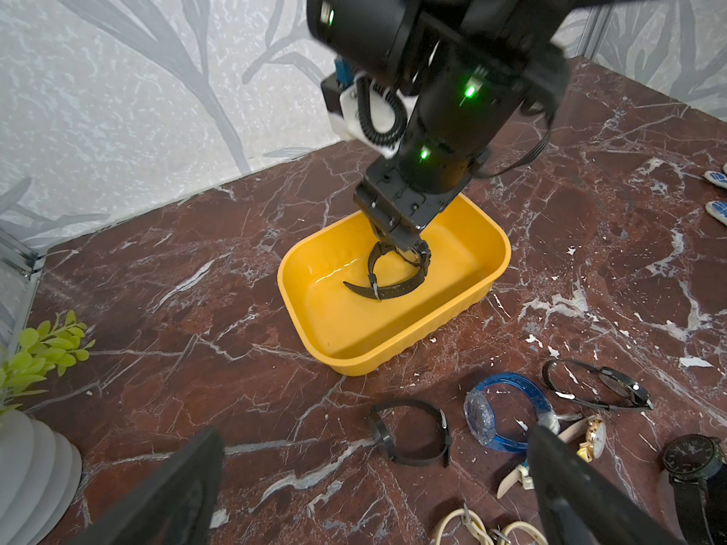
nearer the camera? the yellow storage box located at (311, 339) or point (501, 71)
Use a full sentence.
When the yellow storage box located at (311, 339) and point (501, 71) are compared by distance to the camera, the closer is point (501, 71).
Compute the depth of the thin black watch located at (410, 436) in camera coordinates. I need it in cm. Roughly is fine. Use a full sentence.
Relative to the camera, the thin black watch located at (410, 436) sits at a depth of 30 centimetres.
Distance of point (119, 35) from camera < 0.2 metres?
no
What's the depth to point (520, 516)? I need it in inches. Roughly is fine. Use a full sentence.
The camera sees point (520, 516) at a depth of 10 inches.
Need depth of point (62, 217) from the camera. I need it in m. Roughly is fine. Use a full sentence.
From where the picture was taken, point (62, 217) is about 0.54 metres away.
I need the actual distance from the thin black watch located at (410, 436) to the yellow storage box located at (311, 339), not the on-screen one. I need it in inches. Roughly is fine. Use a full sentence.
The direct distance between the thin black watch located at (410, 436) and the yellow storage box located at (311, 339) works out to 5 inches.
